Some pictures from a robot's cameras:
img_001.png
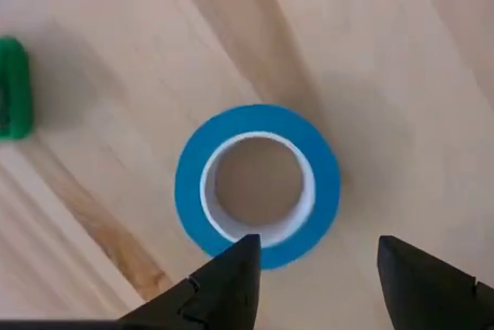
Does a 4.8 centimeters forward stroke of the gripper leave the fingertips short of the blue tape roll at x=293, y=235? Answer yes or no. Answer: No
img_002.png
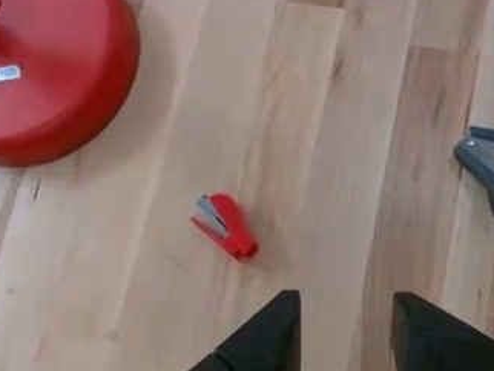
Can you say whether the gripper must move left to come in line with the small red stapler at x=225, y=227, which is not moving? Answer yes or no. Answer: Yes
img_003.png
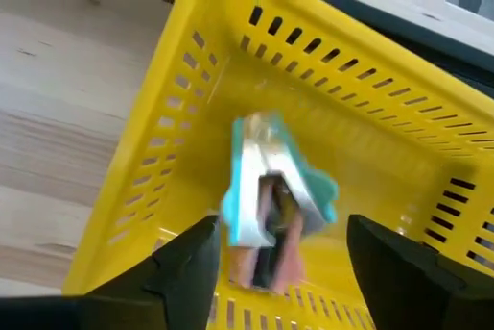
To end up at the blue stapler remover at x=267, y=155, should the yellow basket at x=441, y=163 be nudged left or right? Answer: Left
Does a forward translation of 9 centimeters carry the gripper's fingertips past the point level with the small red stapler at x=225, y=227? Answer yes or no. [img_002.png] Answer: No
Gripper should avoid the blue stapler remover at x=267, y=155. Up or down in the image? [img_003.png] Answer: Down
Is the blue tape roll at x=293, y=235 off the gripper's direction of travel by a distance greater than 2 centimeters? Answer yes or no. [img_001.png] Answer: No
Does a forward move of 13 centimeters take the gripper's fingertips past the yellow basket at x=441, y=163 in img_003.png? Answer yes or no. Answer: Yes
